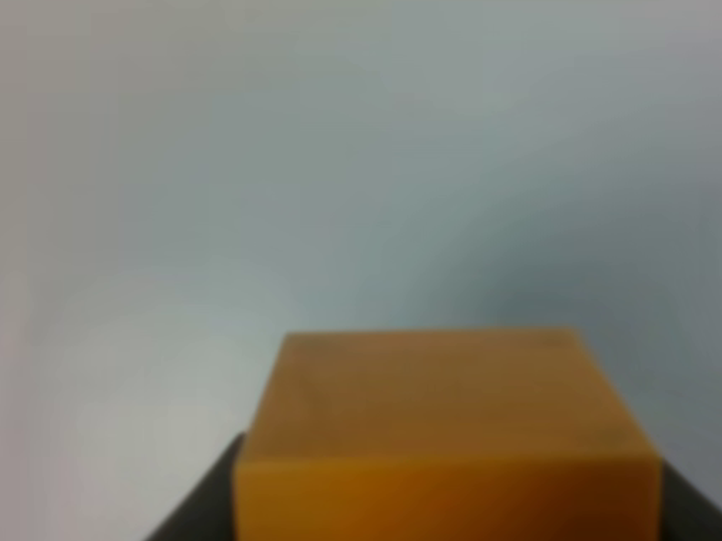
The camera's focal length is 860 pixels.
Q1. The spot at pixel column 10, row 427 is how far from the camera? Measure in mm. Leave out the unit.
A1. 273

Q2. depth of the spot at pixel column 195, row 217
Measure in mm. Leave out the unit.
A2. 275

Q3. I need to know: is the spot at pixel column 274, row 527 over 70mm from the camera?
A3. yes

